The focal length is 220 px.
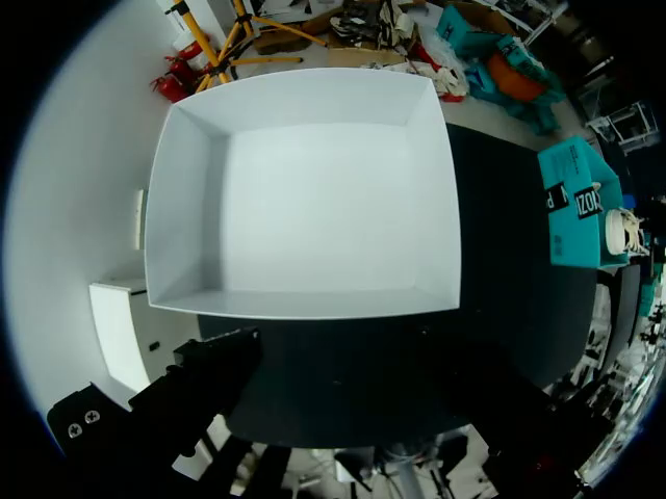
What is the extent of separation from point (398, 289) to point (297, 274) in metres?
0.161

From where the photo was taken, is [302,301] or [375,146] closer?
[302,301]

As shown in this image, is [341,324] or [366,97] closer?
[366,97]

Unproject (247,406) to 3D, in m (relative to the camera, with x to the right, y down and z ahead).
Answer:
(-0.198, 0.309, 0.345)

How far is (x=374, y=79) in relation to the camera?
216mm

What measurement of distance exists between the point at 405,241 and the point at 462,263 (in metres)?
0.116

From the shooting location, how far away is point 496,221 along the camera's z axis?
1.148 feet

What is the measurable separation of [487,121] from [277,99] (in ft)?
5.252

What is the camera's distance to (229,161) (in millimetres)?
333

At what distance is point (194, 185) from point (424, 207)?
37.6cm

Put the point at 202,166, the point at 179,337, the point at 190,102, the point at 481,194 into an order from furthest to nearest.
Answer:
the point at 179,337 → the point at 481,194 → the point at 202,166 → the point at 190,102

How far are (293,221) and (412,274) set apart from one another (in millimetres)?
210

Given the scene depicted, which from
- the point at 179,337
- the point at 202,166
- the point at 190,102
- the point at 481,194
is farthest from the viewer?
the point at 179,337

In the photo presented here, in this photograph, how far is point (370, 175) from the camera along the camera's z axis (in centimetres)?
34.1

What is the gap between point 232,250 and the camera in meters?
0.338

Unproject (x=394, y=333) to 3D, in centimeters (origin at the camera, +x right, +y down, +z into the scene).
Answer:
(8.7, 12.7, 34.8)

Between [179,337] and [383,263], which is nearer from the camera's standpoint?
[383,263]

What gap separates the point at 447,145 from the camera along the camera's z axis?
0.658ft

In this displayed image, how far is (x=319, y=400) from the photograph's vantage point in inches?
13.68

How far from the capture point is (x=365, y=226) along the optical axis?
1.125ft

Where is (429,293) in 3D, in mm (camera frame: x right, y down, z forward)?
(119, 50, 285)

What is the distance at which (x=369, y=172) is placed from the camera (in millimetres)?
341

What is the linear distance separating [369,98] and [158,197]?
336 millimetres
